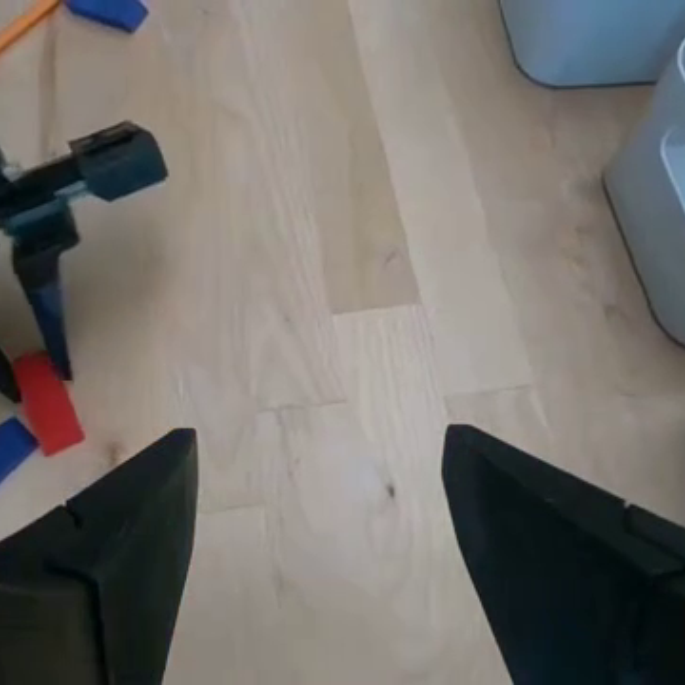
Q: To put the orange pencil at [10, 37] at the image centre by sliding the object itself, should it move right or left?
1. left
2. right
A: 2
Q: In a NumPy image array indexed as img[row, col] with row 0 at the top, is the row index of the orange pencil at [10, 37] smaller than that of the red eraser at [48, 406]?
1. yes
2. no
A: 1
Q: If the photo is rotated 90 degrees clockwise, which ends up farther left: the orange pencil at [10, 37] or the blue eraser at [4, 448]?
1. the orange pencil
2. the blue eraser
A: 2
